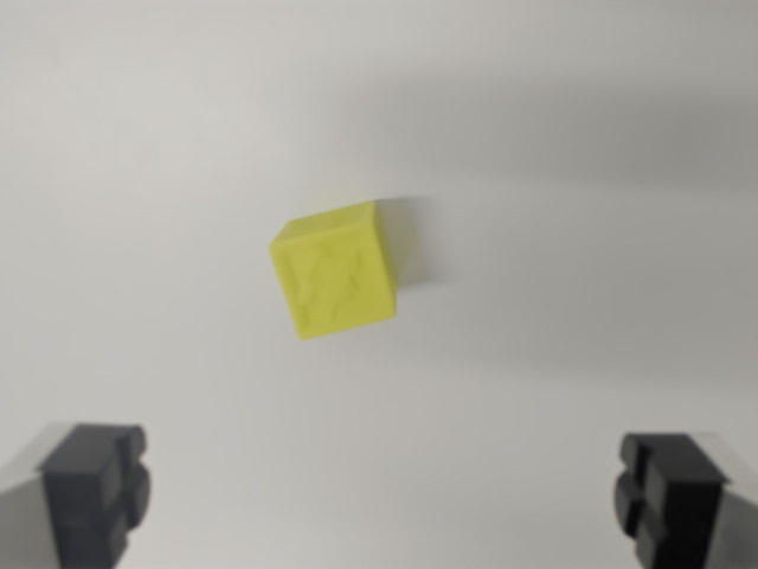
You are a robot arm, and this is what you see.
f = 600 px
### More than 3 centimetres wide: is that true of the small yellow cube?
A) No
B) Yes
B

### what is distance of the small yellow cube to the camera
A) 30.0 centimetres
B) 52.3 centimetres
A

